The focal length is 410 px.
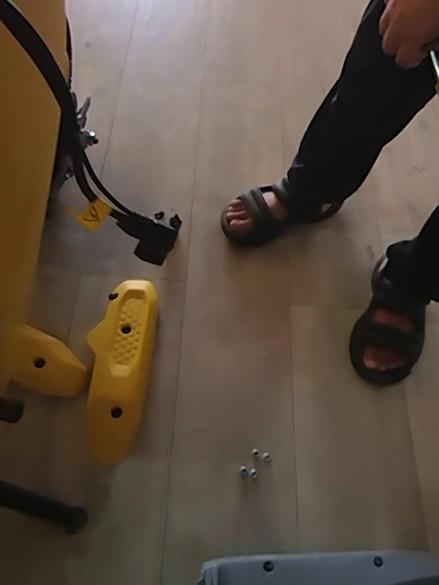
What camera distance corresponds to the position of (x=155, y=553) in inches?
22.78

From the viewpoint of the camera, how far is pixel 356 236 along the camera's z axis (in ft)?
2.80

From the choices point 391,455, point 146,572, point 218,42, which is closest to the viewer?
point 146,572

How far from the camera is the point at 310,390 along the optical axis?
0.70 m

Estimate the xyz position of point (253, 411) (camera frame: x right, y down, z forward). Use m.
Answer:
(0.057, 0.197, 0.681)

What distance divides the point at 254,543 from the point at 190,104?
0.93 metres

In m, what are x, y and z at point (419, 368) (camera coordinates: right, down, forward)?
(0.352, 0.134, 0.720)

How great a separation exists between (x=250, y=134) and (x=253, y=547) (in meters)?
0.83

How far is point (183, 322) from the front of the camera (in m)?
0.72

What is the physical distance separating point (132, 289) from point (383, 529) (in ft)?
1.78

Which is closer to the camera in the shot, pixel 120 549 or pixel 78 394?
pixel 120 549

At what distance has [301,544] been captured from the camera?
0.57 m

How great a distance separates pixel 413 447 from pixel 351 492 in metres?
0.14

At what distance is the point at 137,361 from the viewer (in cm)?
66.7

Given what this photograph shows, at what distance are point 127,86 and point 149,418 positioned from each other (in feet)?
2.57

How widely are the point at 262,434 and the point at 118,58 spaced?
3.095 ft

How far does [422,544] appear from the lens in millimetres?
586

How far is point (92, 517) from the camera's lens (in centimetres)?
60.0

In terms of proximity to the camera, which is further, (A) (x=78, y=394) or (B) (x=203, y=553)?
(A) (x=78, y=394)

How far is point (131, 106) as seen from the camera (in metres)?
0.96

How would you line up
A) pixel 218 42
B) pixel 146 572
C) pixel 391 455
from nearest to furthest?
pixel 146 572 < pixel 391 455 < pixel 218 42

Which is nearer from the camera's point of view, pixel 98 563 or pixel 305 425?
pixel 98 563

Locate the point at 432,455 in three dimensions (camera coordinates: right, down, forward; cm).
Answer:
(34.8, 26.7, 66.9)
